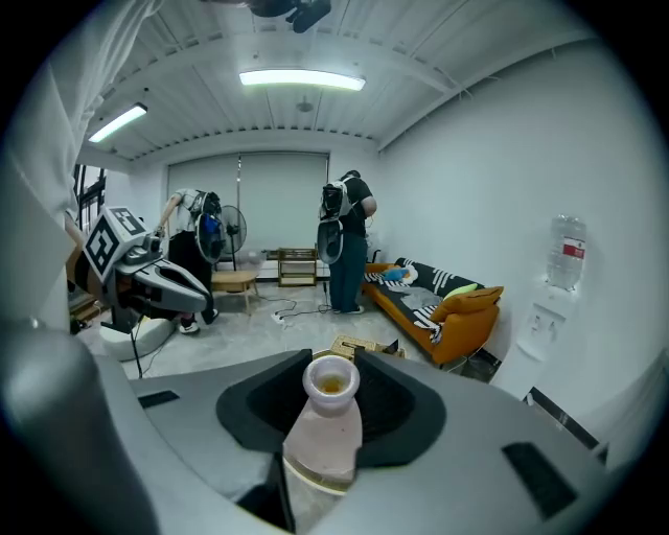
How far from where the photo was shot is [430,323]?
3.599 feet

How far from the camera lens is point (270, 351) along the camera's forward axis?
49.43 inches

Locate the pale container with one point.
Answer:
(323, 434)

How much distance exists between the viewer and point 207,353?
1078mm

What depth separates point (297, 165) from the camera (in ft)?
9.210

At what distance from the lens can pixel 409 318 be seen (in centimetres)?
128.6

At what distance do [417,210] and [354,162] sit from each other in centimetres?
174.9

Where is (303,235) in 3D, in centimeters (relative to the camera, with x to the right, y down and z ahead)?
(-65.3, -64.8, 310.9)

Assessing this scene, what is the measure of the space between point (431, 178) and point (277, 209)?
2.691 metres

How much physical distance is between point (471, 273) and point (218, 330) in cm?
276.9

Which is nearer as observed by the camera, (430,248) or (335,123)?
(430,248)

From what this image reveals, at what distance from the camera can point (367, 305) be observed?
2211 millimetres

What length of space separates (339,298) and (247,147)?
322.2cm

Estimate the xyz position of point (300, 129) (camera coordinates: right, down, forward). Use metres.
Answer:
(-0.691, -2.709, 2.448)

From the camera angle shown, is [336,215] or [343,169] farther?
[343,169]

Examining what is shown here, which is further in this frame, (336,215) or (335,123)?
(335,123)

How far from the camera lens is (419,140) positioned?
1.858m

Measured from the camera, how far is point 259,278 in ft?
9.854
